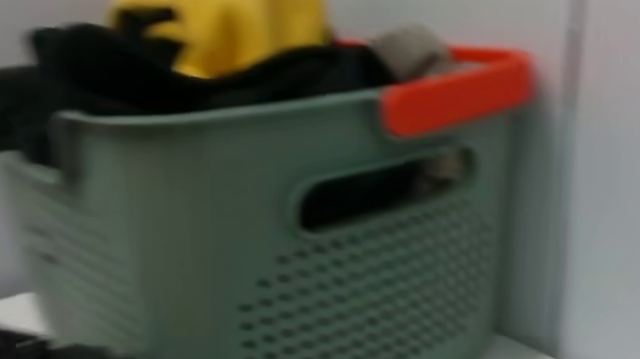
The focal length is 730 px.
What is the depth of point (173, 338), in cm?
37.0
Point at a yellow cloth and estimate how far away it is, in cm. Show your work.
Pixel: (228, 28)
Edge pixels: (147, 32), (327, 32)
Span in the image = 327 - 147 = 180 px
True span: about 12.1 cm
Distance from the camera = focal length * true span / span in the image = 730 * 12.1 / 180 = 49.1 cm
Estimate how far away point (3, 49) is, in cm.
58.9
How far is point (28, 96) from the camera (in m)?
0.469
